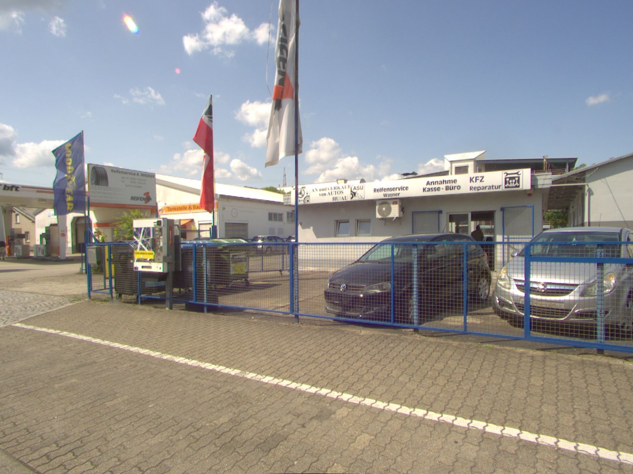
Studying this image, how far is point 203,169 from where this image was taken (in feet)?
42.6

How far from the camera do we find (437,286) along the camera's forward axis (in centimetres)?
510

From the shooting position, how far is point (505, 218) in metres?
13.2

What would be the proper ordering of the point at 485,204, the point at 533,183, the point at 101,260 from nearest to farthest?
the point at 101,260 → the point at 533,183 → the point at 485,204

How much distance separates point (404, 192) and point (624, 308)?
9.50m

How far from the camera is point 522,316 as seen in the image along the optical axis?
540 cm

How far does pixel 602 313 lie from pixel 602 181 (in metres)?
29.3

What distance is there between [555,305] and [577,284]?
373 millimetres

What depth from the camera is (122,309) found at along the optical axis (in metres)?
7.74

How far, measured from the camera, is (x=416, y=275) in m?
5.26

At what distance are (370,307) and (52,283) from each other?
39.1 feet

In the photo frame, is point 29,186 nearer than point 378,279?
No

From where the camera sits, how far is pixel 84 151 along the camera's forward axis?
675 inches

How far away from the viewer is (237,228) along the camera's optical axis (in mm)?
31842

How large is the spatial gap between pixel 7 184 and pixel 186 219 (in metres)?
11.7

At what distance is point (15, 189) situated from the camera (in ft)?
82.0

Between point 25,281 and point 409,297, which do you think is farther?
point 25,281

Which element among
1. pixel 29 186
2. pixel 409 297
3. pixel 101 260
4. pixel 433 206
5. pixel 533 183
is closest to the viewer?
pixel 409 297

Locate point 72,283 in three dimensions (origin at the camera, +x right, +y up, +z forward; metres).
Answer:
(-8.16, -1.51, 12.82)

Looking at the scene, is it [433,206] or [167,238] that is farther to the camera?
[433,206]

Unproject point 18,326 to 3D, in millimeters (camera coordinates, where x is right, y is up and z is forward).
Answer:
(-5096, -1476, 6539)

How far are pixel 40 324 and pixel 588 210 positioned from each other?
32.5 metres

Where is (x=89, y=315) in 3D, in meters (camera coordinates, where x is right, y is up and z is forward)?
(-4.30, -1.43, 7.25)
